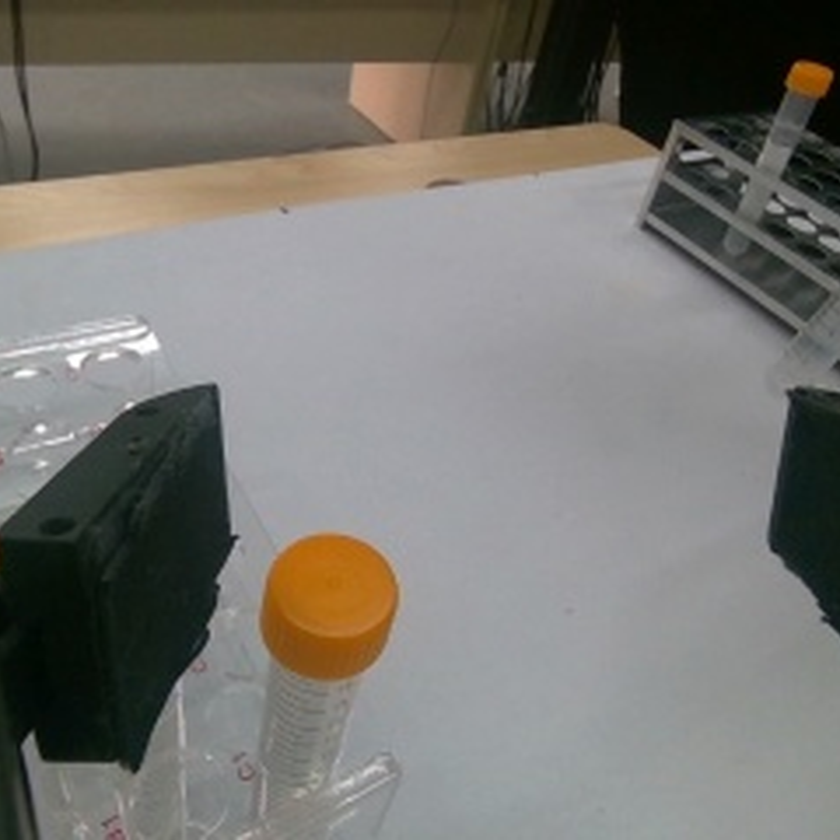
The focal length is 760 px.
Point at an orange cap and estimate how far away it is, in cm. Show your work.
Location: (327, 614)
Opposite edges: (329, 537), (329, 677)
Span in the image = 677 − 537 = 140 px
True span ≈ 2.2 cm
Depth = focal length × true span ÷ span in the image = 760 × 2.2 ÷ 140 = 11.9 cm
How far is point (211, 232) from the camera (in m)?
0.408
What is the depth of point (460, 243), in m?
0.451
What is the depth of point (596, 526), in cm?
30.5
